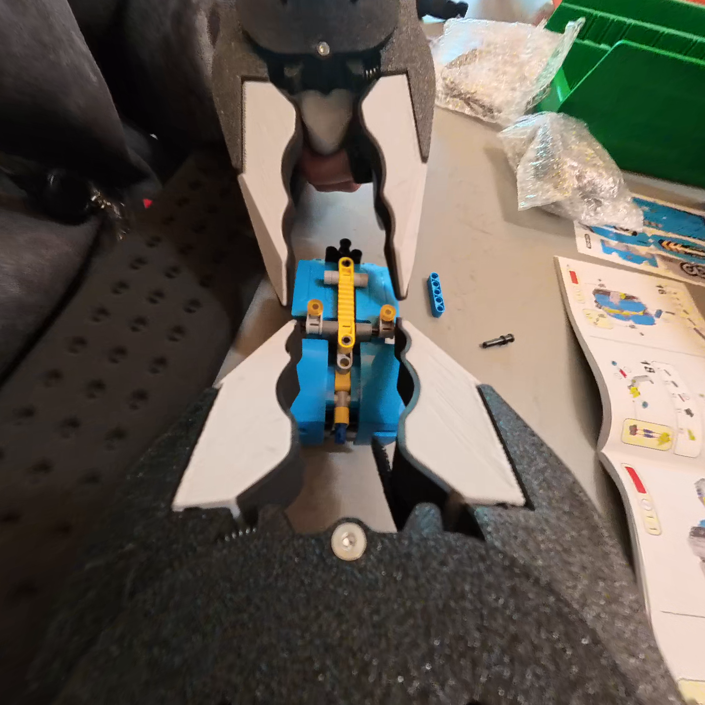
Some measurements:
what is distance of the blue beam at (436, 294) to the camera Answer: 9 in
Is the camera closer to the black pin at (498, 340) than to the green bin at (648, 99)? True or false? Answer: true
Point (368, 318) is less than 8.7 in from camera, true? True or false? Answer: true
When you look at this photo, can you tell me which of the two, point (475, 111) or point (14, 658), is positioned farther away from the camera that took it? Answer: point (475, 111)
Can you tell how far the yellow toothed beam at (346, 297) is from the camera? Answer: 6 in
